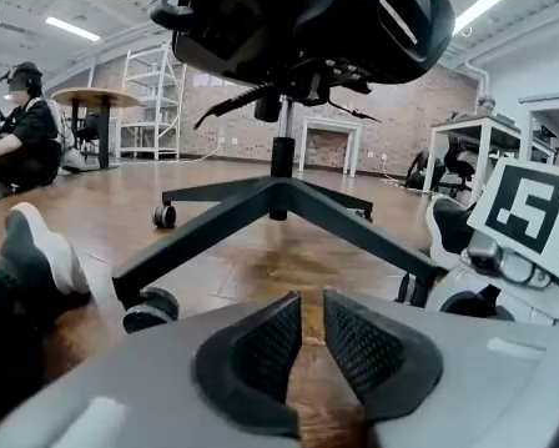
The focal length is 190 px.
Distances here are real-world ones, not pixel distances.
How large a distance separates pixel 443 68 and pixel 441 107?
2.943 feet

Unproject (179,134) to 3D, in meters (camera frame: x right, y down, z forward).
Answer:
(-1.894, -1.594, 3.102)

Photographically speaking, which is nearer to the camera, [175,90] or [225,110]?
[225,110]

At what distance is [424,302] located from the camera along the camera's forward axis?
22.7 centimetres

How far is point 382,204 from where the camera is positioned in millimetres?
1017

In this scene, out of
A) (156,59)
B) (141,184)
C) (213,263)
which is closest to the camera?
(213,263)

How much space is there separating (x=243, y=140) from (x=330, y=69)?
311.0 cm

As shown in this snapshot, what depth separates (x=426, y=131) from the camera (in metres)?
2.559

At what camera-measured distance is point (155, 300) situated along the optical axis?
0.656 feet

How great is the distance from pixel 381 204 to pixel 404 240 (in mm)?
552

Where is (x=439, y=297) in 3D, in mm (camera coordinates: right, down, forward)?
(147, 75, 136)

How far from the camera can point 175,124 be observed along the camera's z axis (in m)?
3.022

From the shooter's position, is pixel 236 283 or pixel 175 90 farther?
pixel 175 90

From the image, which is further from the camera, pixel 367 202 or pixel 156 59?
pixel 156 59

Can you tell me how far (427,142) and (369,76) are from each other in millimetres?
3709

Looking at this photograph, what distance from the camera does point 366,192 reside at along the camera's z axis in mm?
1334

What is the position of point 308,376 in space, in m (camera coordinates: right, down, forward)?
(0.027, 0.172, 0.183)

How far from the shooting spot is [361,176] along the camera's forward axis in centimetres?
265.4

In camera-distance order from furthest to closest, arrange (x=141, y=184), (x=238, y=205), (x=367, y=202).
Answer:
(x=141, y=184) > (x=367, y=202) > (x=238, y=205)

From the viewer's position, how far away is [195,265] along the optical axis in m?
0.369

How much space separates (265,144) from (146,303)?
3170 mm

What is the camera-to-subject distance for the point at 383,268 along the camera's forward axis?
384 mm

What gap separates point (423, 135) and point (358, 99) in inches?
55.28
